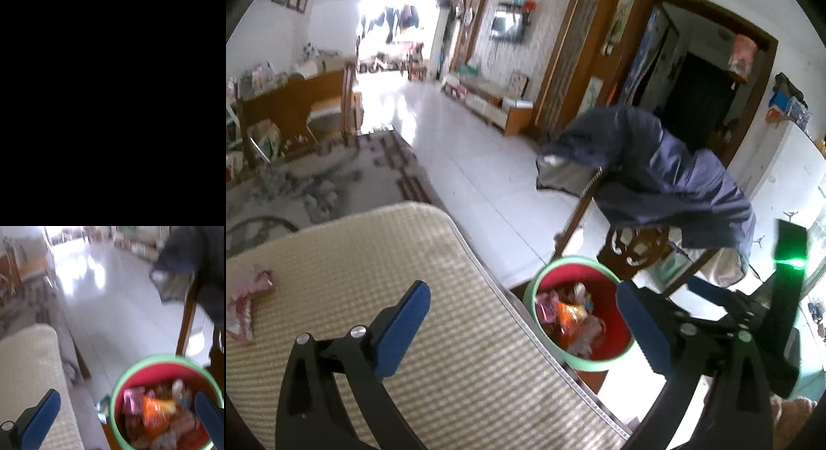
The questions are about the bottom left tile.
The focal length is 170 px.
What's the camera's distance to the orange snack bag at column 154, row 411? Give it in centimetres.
Roughly 32.6 cm from the viewpoint.
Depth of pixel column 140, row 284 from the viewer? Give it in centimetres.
Close to 204.4 cm.
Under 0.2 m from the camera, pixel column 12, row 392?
No
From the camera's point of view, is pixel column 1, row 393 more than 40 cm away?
No
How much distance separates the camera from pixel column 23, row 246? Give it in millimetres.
Around 2661 mm.
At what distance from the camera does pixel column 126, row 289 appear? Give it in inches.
Maybe 79.3 in.
